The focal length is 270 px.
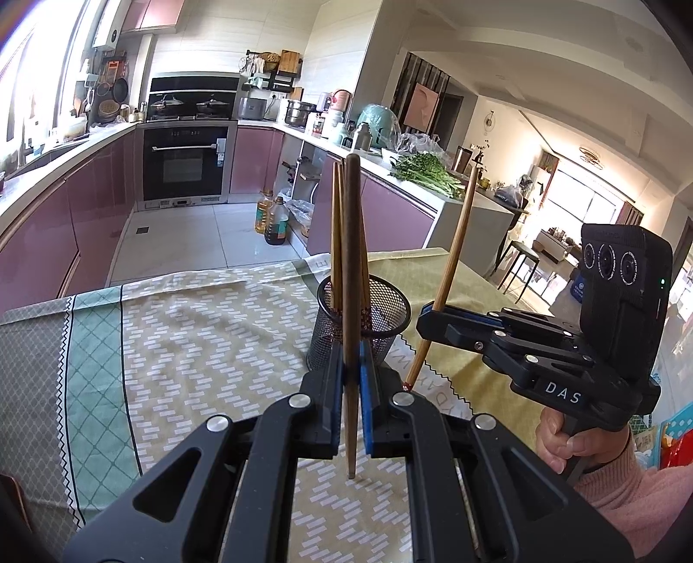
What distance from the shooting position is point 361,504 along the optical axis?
167mm

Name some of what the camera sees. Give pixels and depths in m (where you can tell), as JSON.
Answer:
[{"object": "dark brown chopstick", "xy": [352, 277], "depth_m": 0.099}, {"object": "black mesh holder", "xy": [326, 338]}, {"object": "oven", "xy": [185, 160], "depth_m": 1.783}, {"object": "patterned cloth", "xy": [195, 338], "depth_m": 0.261}]

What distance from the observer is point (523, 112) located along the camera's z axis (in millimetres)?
3594

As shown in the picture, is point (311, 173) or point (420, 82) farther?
point (420, 82)

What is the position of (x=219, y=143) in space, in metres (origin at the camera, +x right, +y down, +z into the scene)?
(-1.093, -1.157, 1.855)

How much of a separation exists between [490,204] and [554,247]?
12.717 feet

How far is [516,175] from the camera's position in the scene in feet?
16.618

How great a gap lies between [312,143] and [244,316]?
143.5 cm

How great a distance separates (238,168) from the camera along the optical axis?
2.101 meters

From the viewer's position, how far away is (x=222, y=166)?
200.0 centimetres

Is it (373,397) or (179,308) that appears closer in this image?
(373,397)

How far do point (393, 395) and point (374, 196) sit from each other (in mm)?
1060

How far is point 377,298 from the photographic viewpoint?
283 mm

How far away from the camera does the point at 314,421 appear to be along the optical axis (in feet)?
0.240

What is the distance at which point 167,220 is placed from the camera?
177.0 cm

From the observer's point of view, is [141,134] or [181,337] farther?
[141,134]

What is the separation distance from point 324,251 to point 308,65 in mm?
2087

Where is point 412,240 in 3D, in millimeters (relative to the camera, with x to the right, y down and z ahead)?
(224, -142, 922)
